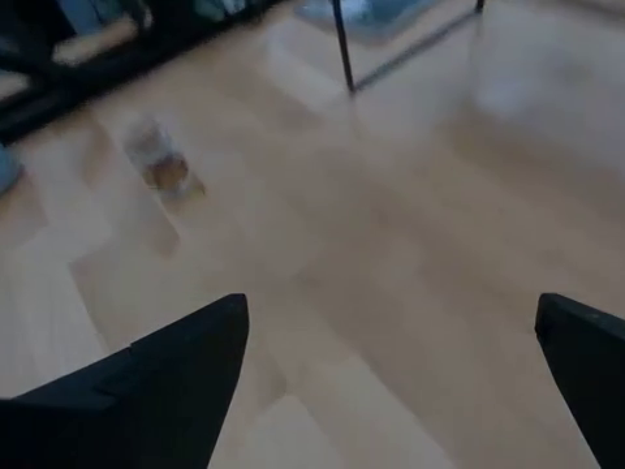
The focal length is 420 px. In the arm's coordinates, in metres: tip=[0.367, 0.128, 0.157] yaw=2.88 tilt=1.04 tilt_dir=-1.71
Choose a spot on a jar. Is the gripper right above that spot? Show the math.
Jar: pixel (168, 171)
Spot straight below the gripper: (426, 442)
Gap right in the image ~ -0.197 m
Gap up in the image ~ 0.215 m
Image right, in the arm's axes = (cos(yaw), sin(yaw)) = (cos(2.88), sin(2.88)) = (-0.966, 0.259)
Image up, in the arm's axes = (-sin(yaw), cos(yaw)) = (-0.259, -0.966)
Move = gap right * image right + gap up * image up = -0.197 * (-0.966, 0.259) + 0.215 * (-0.259, -0.966) = (0.135, -0.259) m
Target = tip + move = (0.367, 0.128) + (0.135, -0.259) = (0.502, -0.131) m
Distance to move = sqrt(0.135**2 + (-0.259)**2) = 0.292 m
Lined up (within 0.02 m)? 0.292 >= 0.02, so no
